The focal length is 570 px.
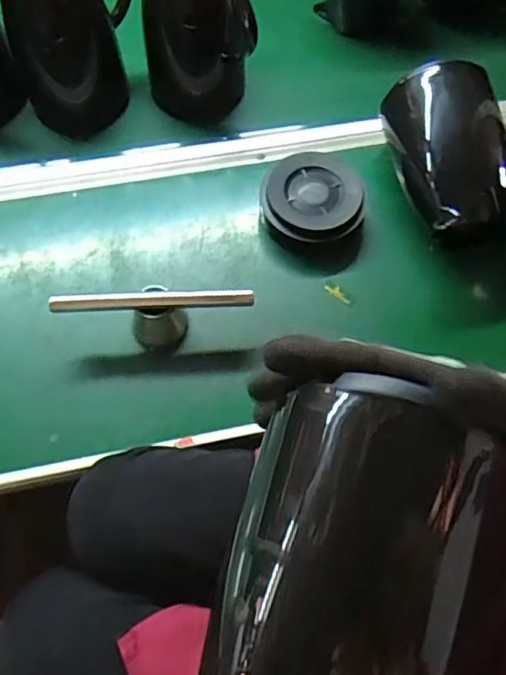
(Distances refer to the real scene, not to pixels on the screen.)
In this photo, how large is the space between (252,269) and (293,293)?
0.056 meters

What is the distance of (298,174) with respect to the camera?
65.3 cm

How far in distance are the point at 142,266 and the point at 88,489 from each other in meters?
0.247

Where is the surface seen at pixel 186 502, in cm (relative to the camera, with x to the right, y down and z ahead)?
(-6.0, 14.8, 52.6)

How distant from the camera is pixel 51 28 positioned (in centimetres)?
62.5

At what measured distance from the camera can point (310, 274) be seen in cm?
65.4

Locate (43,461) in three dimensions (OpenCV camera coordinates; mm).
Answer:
(-206, 121, 567)

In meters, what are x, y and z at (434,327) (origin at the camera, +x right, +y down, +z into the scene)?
(0.206, -0.013, 0.646)

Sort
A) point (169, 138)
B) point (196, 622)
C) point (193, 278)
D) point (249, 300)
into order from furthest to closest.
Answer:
point (169, 138), point (193, 278), point (249, 300), point (196, 622)

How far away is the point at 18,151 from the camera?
722 millimetres

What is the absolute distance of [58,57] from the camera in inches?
25.85

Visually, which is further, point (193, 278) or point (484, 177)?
point (484, 177)

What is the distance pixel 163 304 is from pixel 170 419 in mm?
117

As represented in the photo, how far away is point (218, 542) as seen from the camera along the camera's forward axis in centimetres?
50.6

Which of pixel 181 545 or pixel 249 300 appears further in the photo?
pixel 249 300

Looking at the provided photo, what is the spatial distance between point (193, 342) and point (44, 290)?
0.178 metres

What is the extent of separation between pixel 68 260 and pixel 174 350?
0.168 m

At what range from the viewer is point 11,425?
0.576 m

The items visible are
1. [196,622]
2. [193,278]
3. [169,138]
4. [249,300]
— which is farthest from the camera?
[169,138]

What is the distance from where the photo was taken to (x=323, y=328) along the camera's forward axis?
640 mm

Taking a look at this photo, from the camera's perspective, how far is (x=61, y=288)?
63.2cm

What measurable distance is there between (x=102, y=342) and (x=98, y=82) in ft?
1.122
